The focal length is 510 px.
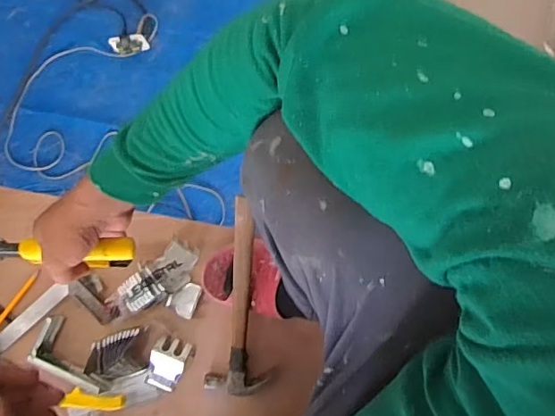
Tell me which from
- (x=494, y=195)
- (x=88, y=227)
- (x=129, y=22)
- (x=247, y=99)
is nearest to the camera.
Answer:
(x=494, y=195)

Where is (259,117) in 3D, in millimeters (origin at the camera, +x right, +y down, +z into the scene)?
(-12, -61, 344)

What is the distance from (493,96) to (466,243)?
0.213 feet

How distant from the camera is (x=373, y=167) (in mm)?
249

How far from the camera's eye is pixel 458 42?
9.49 inches

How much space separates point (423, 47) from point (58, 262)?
383 mm

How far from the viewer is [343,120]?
26.2cm

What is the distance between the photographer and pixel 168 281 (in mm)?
822

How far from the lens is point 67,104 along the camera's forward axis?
1644 mm

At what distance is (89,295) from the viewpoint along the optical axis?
835 millimetres

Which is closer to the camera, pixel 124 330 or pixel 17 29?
pixel 124 330

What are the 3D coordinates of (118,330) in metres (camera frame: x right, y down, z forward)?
(-0.250, 0.193, 0.804)

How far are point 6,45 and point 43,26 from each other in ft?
0.457

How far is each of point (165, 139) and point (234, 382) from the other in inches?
19.59

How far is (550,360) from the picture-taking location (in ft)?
0.533

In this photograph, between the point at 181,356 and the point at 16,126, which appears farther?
the point at 16,126

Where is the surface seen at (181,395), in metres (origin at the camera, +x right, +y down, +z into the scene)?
(-0.151, 0.297, 0.809)

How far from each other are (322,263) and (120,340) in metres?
0.565

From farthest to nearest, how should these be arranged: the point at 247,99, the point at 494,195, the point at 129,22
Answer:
the point at 129,22 > the point at 247,99 > the point at 494,195

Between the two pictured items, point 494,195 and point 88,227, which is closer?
point 494,195

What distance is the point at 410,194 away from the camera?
232 mm

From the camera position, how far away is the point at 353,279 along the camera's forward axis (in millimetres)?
326

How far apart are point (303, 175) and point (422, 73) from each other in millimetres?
89
